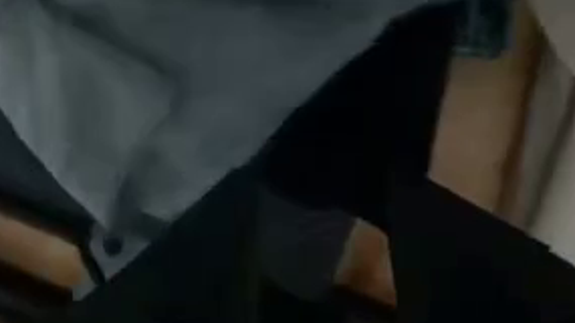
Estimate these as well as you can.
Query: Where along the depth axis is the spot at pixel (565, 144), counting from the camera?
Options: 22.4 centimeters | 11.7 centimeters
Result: 22.4 centimeters
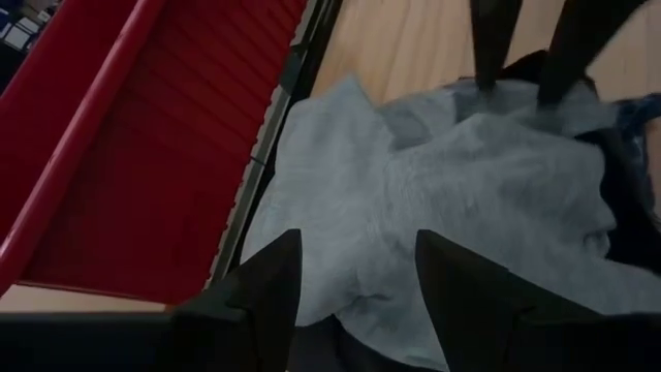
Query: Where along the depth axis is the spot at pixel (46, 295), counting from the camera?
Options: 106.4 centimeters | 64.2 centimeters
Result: 64.2 centimeters
